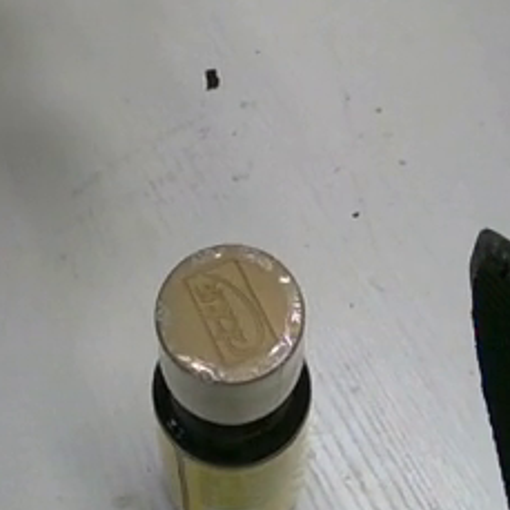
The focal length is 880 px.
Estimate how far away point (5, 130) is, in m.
0.36
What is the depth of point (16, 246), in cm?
33.1
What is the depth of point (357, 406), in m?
0.30
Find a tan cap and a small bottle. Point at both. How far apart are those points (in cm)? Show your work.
Tan cap: at (228, 306), depth ≈ 16.2 cm
Small bottle: at (232, 375), depth ≈ 15.5 cm
Gap across the image ≈ 1.1 cm
Depth gap = 16.2 - 15.5 = 0.7 cm
Total distance = sqrt(gap across the image^2 + depth gap^2) = sqrt(1.1^2 + 0.7^2) = 1.3 cm
